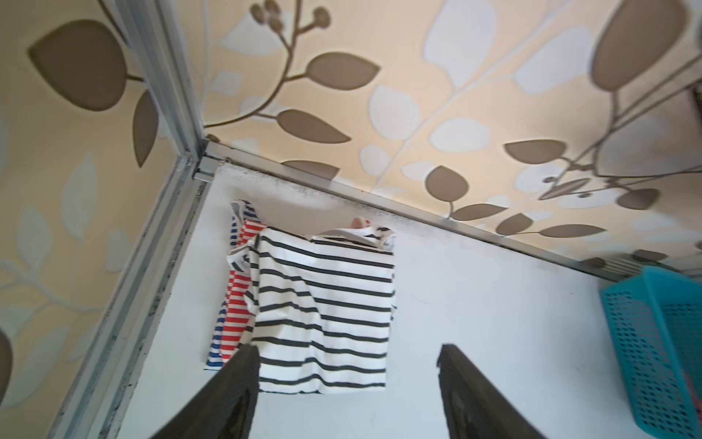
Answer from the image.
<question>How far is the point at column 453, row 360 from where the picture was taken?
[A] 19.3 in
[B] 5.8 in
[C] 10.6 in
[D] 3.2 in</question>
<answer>D</answer>
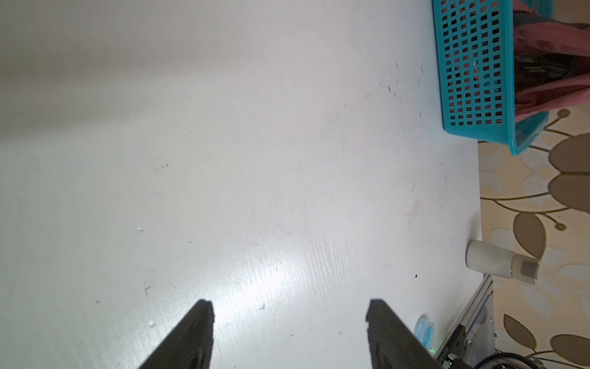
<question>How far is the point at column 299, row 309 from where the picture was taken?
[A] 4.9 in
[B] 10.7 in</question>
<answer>B</answer>
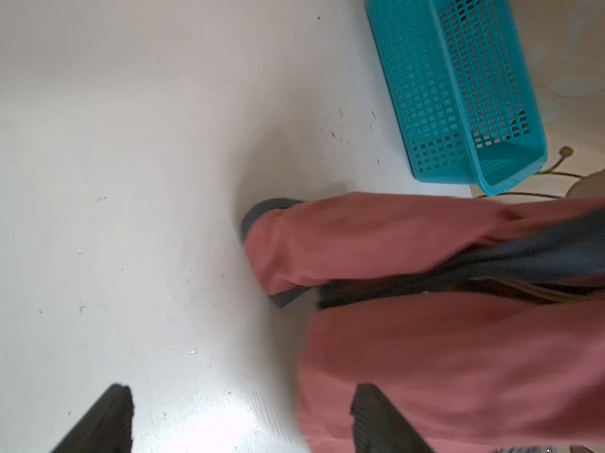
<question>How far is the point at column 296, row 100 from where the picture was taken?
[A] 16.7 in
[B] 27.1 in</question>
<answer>A</answer>
